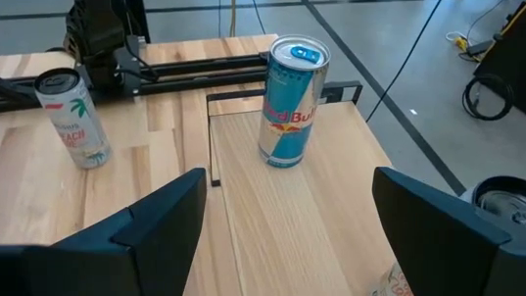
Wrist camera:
Prompt: On the horizontal interval spanning the centers of the white can seen at (63, 93) and the blue-tab can seen at (300, 54), which end, right or left, is the white can seen at (63, 93) at?
Response: Left

Prompt: Someone meant to say 'the left one' of the white can seen at (63, 93) and the blue-tab can seen at (300, 54), as the camera sees them, but said 'the right one' by mistake. Which did they intend, the blue-tab can seen at (300, 54) or the white can seen at (63, 93)?
Response: The white can

